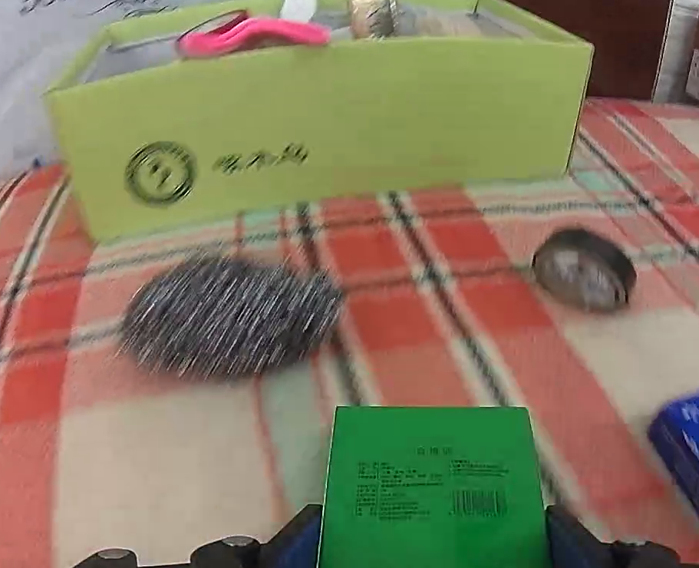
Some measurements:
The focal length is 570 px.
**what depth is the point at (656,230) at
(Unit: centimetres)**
About 29.4 cm

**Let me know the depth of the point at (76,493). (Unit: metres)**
About 0.172 m

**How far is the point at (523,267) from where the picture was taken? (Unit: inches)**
About 10.3 in

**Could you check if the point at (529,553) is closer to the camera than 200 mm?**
Yep

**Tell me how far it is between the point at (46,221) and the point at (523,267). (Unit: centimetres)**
About 27.4 cm

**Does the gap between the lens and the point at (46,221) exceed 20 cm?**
Yep

